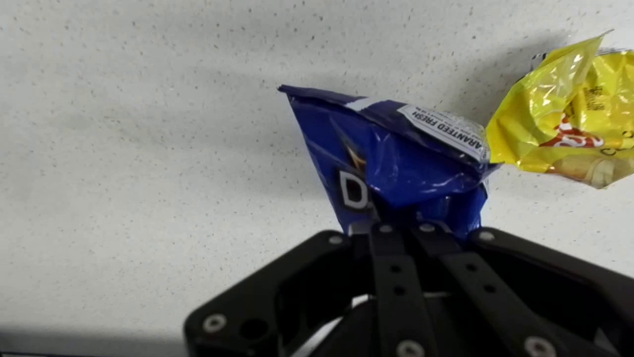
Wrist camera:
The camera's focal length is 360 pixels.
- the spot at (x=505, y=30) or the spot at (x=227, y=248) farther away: spot at (x=227, y=248)
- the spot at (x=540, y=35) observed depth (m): 0.255
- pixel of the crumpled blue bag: (x=406, y=158)
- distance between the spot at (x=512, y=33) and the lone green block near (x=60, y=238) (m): no lone green block in view
